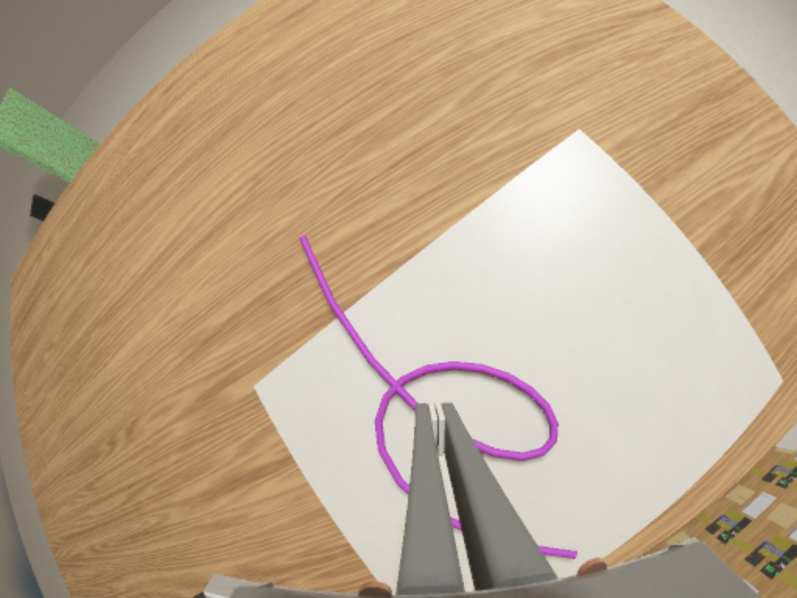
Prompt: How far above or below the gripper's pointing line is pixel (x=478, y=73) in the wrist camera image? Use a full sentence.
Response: Aligning the fingers with pixel (x=478, y=73), as seen in the wrist camera, takes a vertical move of 0.261 m up.

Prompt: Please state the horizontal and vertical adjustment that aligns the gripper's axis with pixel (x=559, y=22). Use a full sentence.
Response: For a straight-on approach to pixel (x=559, y=22), shift the end effector 0.166 m right and 0.346 m up.

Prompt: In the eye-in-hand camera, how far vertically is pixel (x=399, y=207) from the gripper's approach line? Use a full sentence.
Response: For the arm to point straight at pixel (x=399, y=207), its up/down shift in the gripper's own frame is 0.113 m up.

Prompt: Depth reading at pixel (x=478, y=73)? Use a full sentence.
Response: The estimated depth of pixel (x=478, y=73) from the camera is 0.327 m.

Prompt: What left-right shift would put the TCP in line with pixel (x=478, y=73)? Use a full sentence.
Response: For the fingers to line up with pixel (x=478, y=73), the hand should shift 0.065 m right.

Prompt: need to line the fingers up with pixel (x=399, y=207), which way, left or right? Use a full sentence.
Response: In this image, pixel (x=399, y=207) sits on the gripper's left.

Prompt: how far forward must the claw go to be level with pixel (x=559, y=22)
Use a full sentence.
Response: The forward offset of pixel (x=559, y=22) from the gripper's fingertips along the tool axis is 0.198 m.

